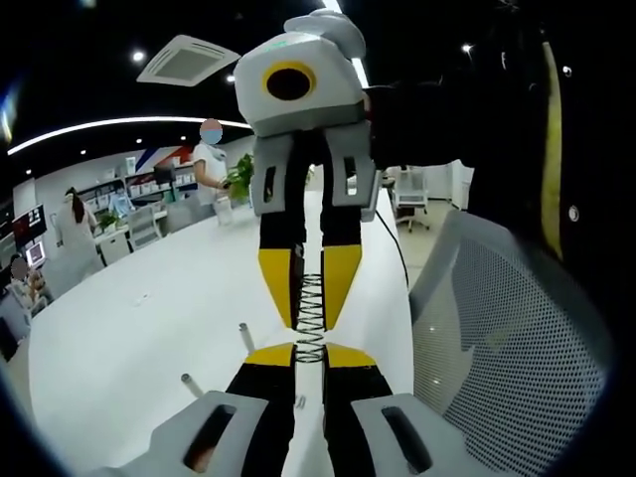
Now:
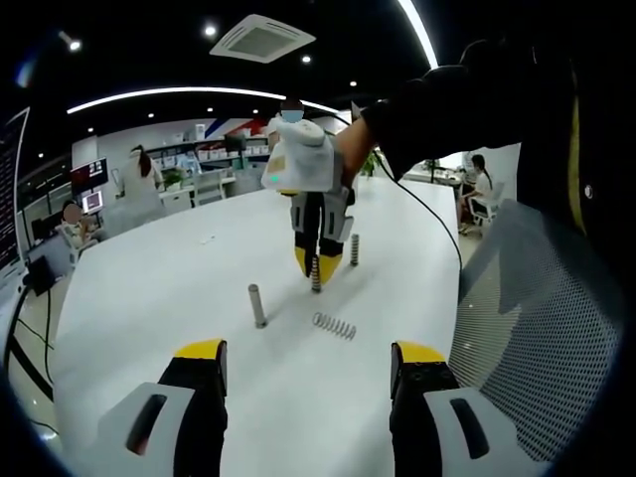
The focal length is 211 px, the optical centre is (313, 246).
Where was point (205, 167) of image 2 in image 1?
[138, 203]
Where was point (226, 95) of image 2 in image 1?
[153, 124]
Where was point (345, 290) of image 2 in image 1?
hidden
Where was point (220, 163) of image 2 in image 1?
[152, 197]
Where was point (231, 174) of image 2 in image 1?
[164, 207]
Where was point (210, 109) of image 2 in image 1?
[139, 140]
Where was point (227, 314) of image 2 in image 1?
[173, 395]
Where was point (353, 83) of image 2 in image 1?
hidden
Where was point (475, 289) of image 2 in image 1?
[429, 313]
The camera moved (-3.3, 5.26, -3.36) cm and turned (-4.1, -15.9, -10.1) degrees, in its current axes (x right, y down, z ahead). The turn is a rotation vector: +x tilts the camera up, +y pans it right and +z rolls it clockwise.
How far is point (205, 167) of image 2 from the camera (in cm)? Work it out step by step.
Same point in image 1: (138, 203)
Lens distortion: too large to triangulate
Estimated depth ≈ 506.1 cm
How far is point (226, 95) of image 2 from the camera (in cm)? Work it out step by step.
Same point in image 1: (153, 124)
Lens distortion: too large to triangulate
Estimated depth ≈ 410.6 cm
